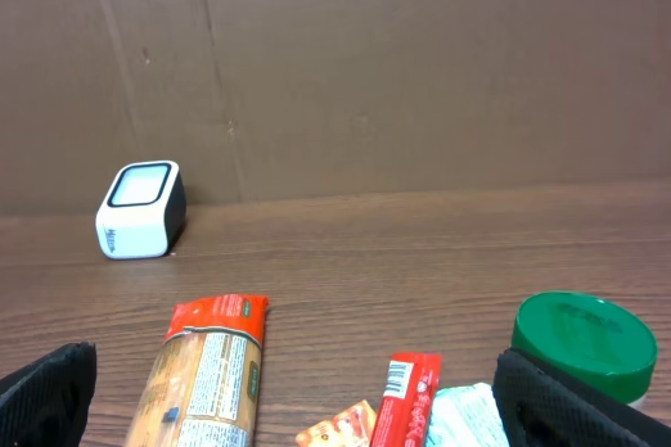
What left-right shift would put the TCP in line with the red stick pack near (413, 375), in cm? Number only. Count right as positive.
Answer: +7.5
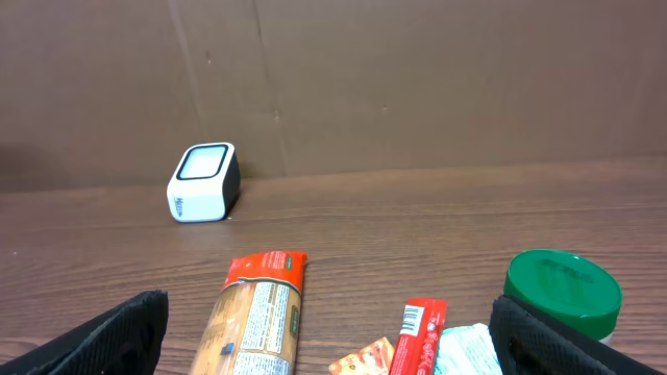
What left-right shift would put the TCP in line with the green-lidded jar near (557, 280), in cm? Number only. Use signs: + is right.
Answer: +15.4
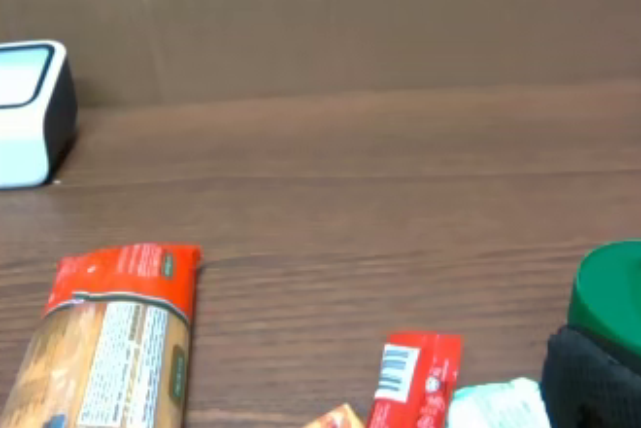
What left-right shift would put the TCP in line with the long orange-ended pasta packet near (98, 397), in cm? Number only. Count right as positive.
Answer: -6.5
